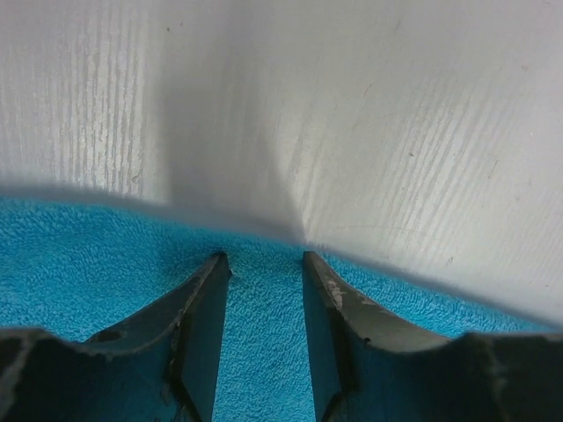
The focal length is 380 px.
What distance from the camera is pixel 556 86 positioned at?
0.145 metres

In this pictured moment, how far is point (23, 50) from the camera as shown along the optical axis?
107 millimetres

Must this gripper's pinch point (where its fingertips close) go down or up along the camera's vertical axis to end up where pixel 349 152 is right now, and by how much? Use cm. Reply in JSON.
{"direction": "up", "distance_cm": 4.1}

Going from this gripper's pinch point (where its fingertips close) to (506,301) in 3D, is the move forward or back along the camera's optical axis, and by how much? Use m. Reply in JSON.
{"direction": "forward", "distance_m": 0.042}

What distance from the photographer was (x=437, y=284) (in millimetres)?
177

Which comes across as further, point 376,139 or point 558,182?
point 558,182

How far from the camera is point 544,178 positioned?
163mm

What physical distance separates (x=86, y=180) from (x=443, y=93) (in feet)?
0.422

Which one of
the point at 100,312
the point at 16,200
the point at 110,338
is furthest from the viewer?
the point at 100,312

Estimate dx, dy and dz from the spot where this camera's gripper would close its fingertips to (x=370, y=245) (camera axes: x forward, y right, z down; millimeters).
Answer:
(11, 45, -5)

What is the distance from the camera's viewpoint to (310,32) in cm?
12.0

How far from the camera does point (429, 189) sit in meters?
0.154

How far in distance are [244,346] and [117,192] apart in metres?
0.085

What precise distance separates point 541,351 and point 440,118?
12.3 centimetres

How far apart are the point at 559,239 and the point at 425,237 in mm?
70

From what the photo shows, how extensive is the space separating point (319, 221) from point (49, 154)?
0.098 m

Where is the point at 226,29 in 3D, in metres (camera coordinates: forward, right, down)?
(0.115, -0.017, -0.055)

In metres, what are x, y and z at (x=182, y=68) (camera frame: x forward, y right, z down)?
(0.117, -0.031, -0.045)

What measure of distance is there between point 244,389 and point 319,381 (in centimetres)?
8.8

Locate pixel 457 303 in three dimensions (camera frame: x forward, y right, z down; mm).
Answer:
(183, 84, 44)

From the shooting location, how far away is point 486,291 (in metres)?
0.186

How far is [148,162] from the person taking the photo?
0.418 feet

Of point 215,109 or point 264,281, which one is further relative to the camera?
point 264,281

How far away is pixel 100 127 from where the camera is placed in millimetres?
120

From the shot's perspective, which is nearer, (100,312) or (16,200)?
(16,200)

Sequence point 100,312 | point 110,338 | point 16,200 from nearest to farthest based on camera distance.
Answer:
point 110,338, point 16,200, point 100,312

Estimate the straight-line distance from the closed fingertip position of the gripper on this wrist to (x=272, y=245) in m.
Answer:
0.007
